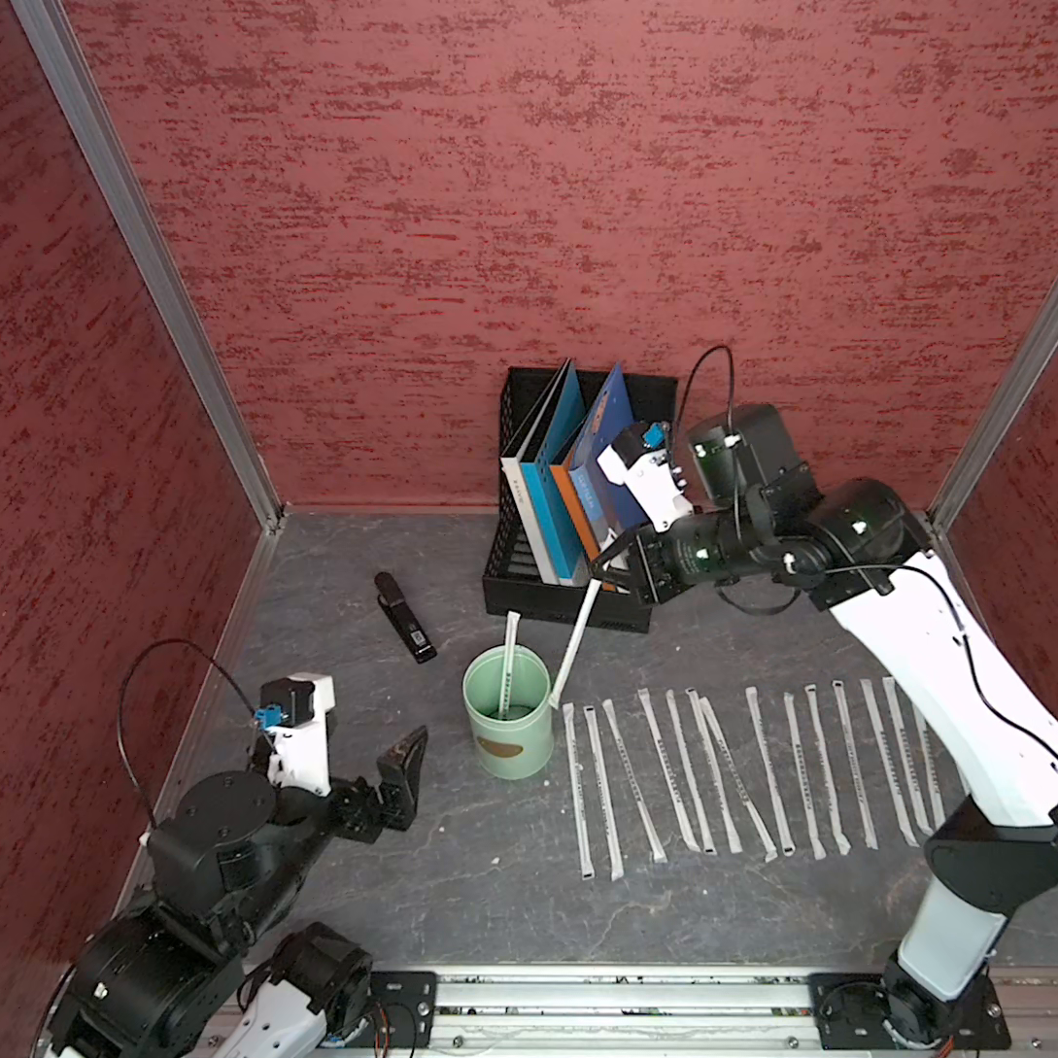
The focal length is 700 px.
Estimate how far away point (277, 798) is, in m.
0.547
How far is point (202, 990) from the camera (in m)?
0.433
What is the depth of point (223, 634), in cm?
112.7
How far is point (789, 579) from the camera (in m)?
0.477
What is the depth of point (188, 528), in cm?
102.0
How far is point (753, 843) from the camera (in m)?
0.873
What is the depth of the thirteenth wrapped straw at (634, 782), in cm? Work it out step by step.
Edges: (605, 699), (662, 864)
Actual size ≈ 23.0 cm
Size in the image = √((662 - 605)² + (864 - 699)²) = 175 px
Depth = focal length · actual size / size in the image = 700 · 23.0 / 175 = 92.0 cm
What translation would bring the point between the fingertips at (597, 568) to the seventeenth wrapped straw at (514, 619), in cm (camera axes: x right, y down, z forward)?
-9.5, 5.9, 18.4
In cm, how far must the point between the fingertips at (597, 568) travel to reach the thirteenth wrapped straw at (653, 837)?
39.6
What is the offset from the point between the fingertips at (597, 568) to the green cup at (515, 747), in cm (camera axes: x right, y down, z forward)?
-9.4, 21.6, 18.9
